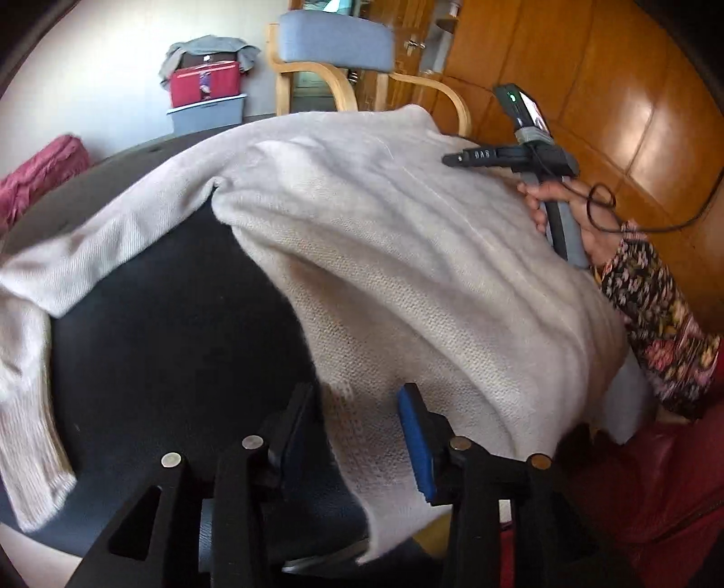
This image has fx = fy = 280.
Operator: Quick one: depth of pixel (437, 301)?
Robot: ~146 mm
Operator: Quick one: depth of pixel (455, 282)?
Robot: ~179 mm
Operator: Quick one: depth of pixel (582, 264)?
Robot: ~219 mm
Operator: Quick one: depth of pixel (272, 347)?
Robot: ~144 mm
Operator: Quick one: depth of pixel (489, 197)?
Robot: ~271 mm
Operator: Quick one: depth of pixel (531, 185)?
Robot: ~227 mm
